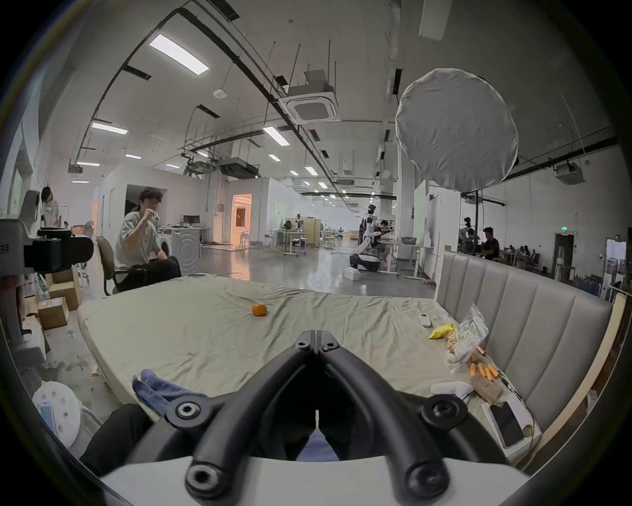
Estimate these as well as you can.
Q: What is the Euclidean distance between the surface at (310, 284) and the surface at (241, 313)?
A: 2.32 metres
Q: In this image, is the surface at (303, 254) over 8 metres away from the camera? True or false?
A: False
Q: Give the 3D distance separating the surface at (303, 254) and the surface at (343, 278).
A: 2.74 metres
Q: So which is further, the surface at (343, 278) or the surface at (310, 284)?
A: The surface at (343, 278)
